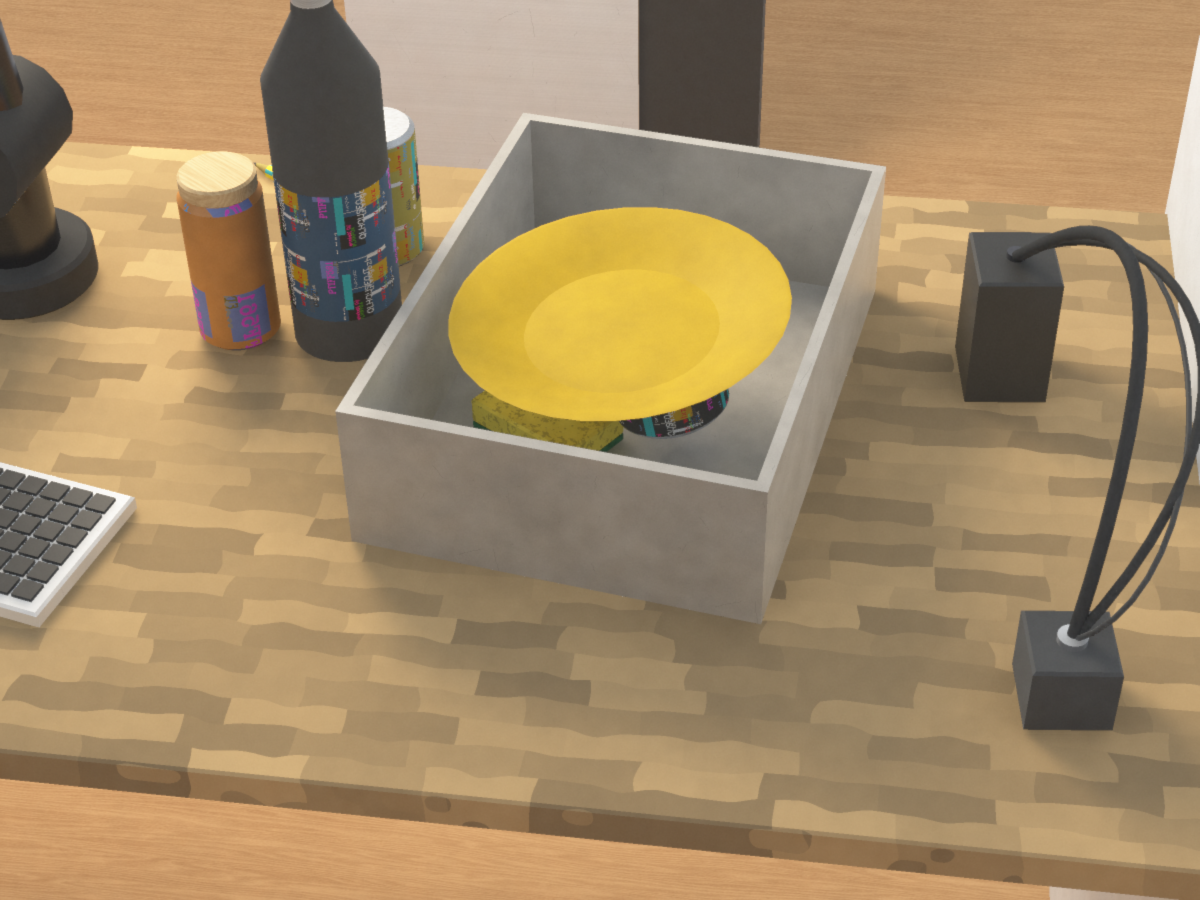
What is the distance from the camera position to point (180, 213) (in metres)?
1.578

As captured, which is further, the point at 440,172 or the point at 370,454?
the point at 440,172

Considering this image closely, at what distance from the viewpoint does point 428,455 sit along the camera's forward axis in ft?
4.596

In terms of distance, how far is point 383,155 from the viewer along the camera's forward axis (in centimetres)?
155.0

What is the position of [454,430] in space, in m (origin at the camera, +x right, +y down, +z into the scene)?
(-0.097, -0.013, 1.383)

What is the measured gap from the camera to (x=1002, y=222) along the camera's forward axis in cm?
177.2

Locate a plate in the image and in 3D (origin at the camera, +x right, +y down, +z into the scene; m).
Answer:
(619, 314), at (0.014, -0.100, 1.523)

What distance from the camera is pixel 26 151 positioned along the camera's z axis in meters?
1.607

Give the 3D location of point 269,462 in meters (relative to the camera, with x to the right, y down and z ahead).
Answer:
(-0.247, 0.009, 1.545)

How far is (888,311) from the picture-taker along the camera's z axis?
167.8cm

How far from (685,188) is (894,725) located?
0.533 metres

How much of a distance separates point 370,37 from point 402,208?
1.424m

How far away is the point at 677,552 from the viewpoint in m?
1.389

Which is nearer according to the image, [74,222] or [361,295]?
[361,295]

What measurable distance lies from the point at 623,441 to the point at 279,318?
0.311 m

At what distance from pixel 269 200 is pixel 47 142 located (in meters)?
0.233

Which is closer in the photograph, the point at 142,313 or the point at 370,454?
the point at 370,454

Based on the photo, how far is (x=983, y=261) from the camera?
5.036 feet
